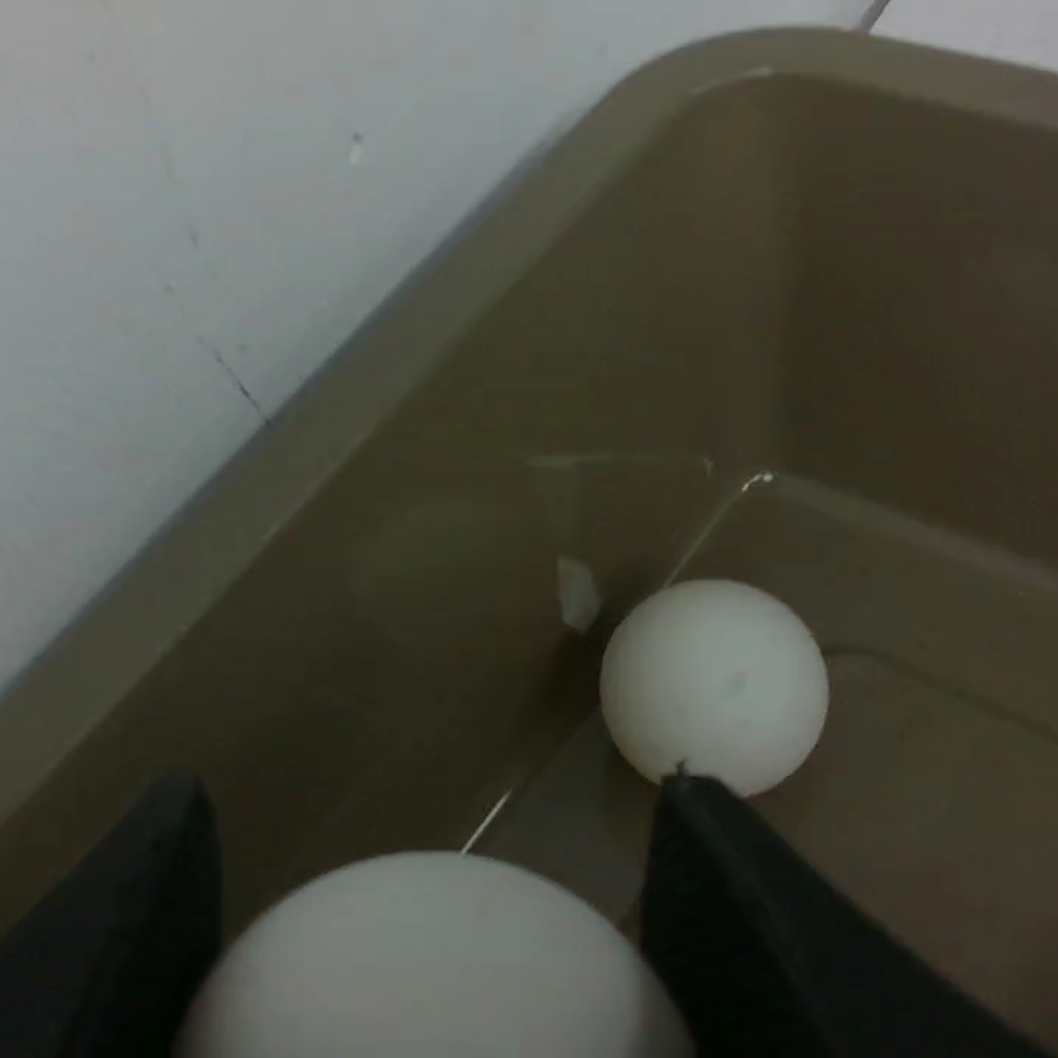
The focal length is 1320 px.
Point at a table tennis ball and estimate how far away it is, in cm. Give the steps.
Location: (711, 681)
Edge pixels: (603, 667), (826, 703)
Span in pixels = sqrt((826 - 603)^2 + (703 - 667)^2) = 226 px
Real span ≈ 4.0 cm
Distance = focal length * real span / span in pixels = 1320 * 4.0 / 226 = 23.4 cm
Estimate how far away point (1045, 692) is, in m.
0.253
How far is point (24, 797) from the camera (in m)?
0.165
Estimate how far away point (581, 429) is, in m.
0.252
